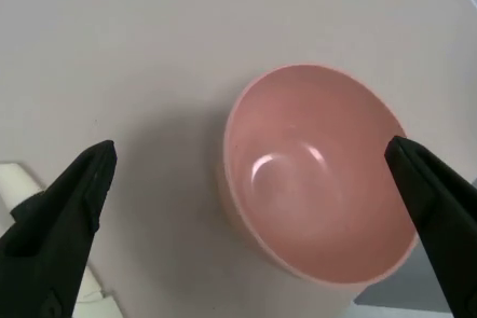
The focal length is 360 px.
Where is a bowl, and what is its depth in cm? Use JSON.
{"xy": [317, 210], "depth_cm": 29.2}
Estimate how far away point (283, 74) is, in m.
0.250
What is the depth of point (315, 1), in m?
0.384
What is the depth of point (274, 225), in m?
0.280
